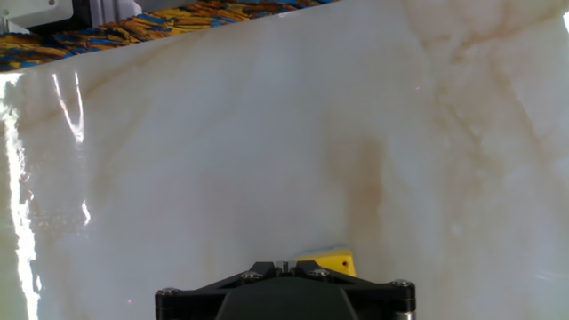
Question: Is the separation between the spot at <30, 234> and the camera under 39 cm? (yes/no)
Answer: no

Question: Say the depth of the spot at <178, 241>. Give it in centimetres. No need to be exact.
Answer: 50 cm

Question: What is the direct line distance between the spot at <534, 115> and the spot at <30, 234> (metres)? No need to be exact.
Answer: 0.63 m

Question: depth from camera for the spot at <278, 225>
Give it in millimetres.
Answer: 485 mm

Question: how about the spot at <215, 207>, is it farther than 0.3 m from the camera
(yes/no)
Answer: yes

